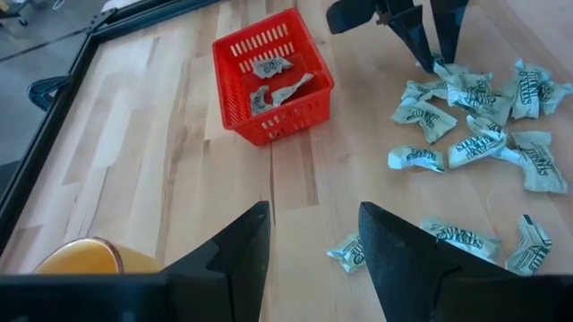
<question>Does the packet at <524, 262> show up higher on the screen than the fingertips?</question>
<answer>no</answer>
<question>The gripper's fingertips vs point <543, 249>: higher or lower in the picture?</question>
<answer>higher</answer>
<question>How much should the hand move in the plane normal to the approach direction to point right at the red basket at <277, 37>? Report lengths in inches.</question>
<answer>1.0 left / 3.2 up</answer>
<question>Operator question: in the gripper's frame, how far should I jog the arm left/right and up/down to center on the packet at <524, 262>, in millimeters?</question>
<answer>147 right / 72 down</answer>
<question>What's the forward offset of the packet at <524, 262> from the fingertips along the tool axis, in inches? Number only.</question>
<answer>2.4</answer>
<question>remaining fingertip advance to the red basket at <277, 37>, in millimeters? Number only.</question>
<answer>302</answer>
